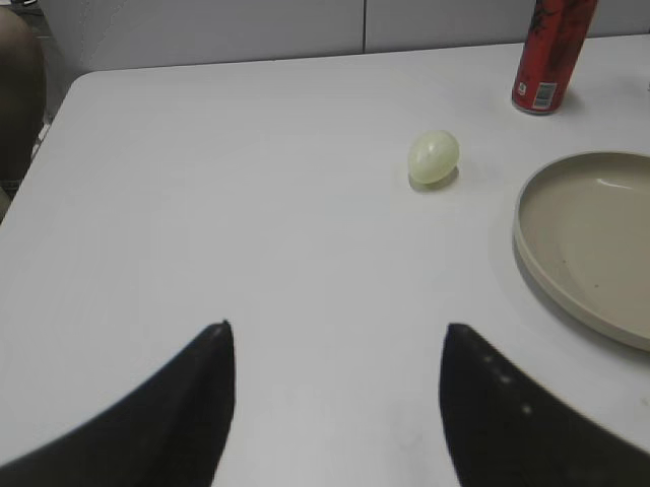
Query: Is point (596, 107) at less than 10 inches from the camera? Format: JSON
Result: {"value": false}
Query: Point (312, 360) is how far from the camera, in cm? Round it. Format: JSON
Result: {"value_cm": 36}
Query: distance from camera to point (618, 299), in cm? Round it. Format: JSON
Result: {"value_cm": 37}
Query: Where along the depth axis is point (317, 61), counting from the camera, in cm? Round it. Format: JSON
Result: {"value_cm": 64}
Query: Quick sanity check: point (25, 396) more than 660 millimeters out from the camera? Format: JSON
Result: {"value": false}
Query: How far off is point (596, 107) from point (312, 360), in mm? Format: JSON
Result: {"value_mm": 430}
